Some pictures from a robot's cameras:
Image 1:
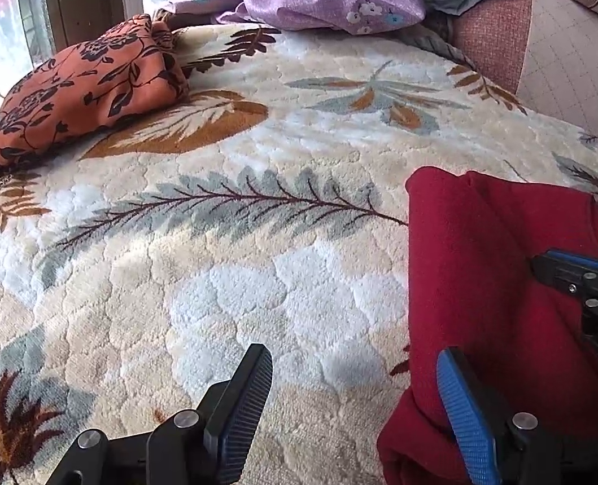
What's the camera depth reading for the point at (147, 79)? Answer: It's roughly 11.3 inches from the lens.
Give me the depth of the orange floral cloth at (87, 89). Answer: The orange floral cloth at (87, 89) sits about 10.4 inches away.
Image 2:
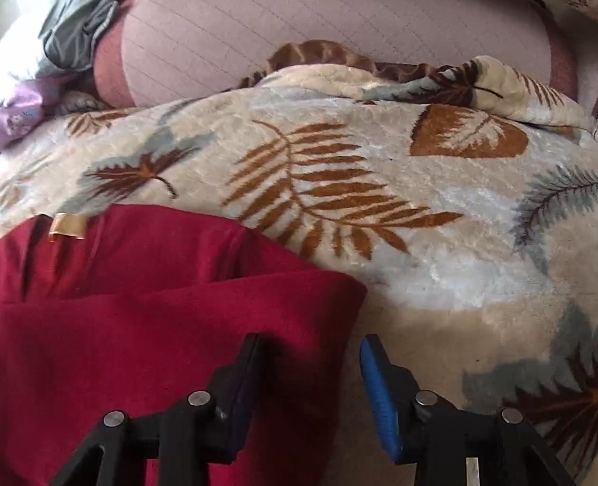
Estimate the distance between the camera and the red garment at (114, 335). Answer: Looks like 4.8 inches.
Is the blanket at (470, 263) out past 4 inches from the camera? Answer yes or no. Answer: Yes.
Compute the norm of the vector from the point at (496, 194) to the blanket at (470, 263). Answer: Somewhere around 3.3 inches.
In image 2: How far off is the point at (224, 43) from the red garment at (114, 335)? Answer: It's about 14.0 inches.
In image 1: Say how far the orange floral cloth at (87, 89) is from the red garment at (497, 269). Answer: That's roughly 14.1 inches.
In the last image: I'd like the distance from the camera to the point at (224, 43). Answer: Roughly 12.1 inches from the viewpoint.
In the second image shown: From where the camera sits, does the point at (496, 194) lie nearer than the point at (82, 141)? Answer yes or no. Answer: Yes.
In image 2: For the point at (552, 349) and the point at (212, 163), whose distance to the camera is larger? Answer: the point at (212, 163)
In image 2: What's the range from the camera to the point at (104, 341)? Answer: Depth: 4.7 inches.
